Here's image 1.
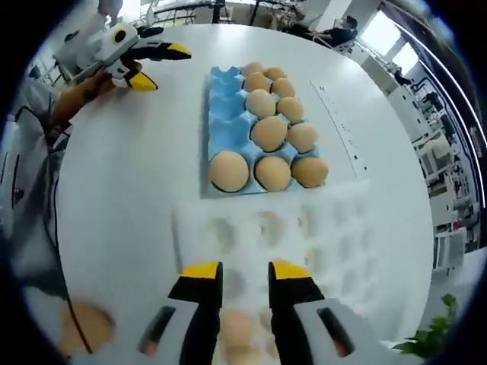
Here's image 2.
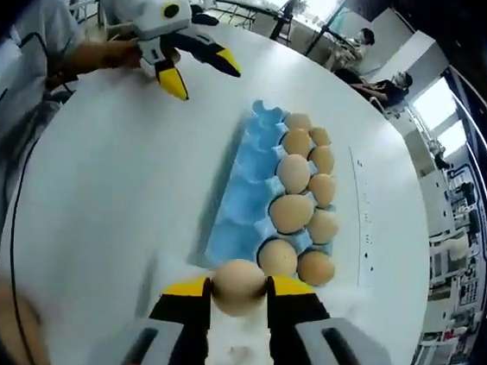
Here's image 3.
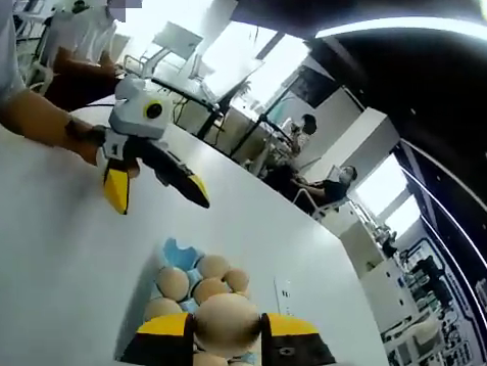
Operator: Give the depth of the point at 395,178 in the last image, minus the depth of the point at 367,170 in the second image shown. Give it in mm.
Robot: 4609 mm
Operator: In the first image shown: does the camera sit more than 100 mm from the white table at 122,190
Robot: Yep
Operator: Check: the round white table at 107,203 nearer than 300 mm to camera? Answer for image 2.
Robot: Yep
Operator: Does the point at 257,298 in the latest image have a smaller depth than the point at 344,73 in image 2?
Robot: Yep
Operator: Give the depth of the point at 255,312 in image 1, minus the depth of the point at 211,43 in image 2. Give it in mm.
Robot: -75 mm
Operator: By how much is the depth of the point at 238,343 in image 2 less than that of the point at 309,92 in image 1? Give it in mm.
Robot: 178 mm
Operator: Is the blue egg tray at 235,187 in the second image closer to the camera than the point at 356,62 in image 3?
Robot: Yep
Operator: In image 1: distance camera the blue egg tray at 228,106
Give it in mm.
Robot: 204 mm
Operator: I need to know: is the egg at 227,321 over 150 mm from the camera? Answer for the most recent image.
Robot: Nope
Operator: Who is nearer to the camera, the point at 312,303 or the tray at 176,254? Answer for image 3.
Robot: The tray at 176,254
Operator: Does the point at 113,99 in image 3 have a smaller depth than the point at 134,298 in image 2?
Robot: Nope
